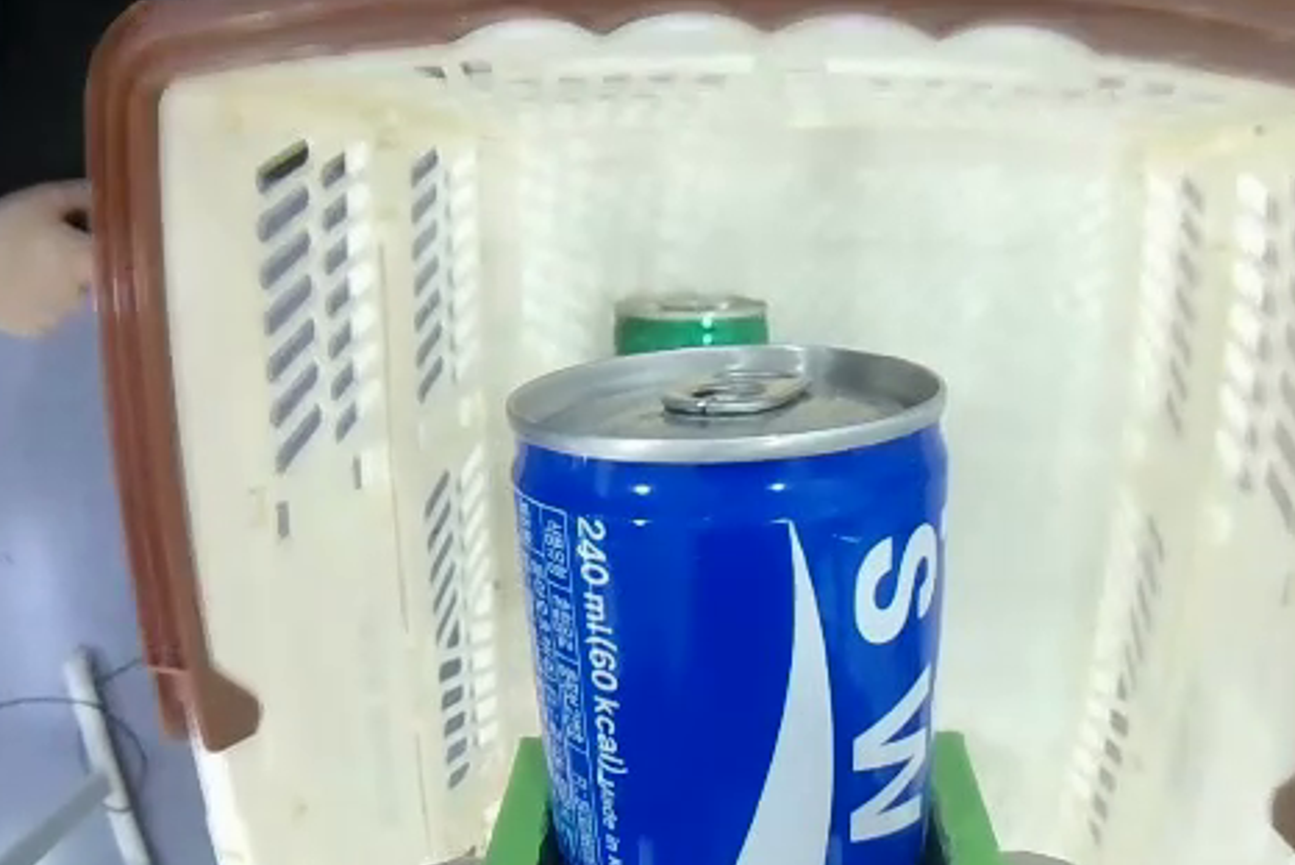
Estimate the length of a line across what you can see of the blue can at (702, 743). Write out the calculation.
Actual span ≈ 4.4 cm
Edges: (544, 750), (930, 735)
Span in the image = sqrt((930 - 544)^2 + (750 - 735)^2) = 386 px
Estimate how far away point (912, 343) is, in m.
0.343
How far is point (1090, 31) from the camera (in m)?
0.130
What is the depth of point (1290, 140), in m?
0.188
